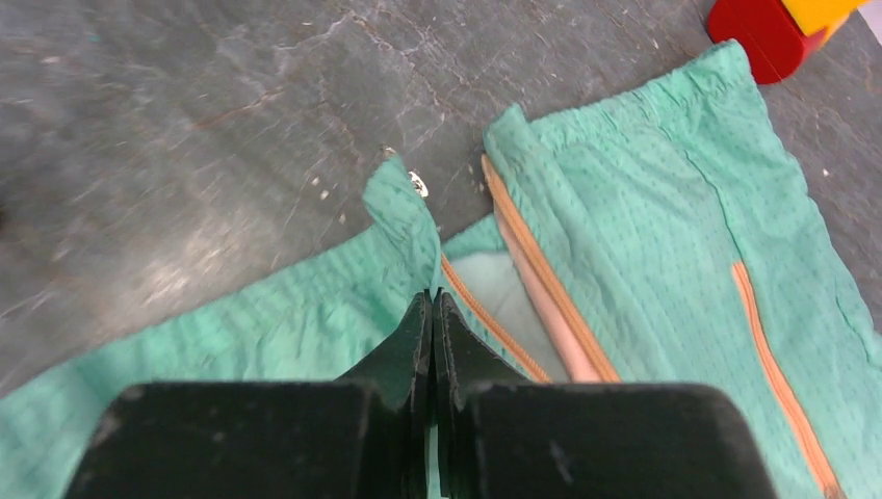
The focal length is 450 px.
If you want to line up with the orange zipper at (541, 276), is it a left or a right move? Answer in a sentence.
To grasp the orange zipper at (541, 276), the jaws have to slide right.

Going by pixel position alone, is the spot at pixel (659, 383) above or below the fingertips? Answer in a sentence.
The spot at pixel (659, 383) appears below the fingertips in the photo.

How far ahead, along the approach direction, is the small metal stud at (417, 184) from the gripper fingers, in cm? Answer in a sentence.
Ignoring sideways offset, the small metal stud at (417, 184) is ahead of the fingertips along the approach axis by 8.2 centimeters.

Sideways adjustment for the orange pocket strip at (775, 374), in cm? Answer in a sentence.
Centering the tool tip on the orange pocket strip at (775, 374) calls for a sideways translation of 18.8 centimeters to the right.

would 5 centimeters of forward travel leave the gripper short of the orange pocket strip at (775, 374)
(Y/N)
N.

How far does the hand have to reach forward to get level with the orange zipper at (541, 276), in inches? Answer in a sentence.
To be level with the orange zipper at (541, 276), the gripper must still advance 1.5 inches.

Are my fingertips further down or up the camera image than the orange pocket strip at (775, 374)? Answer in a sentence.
The fingertips are further up in the camera image.

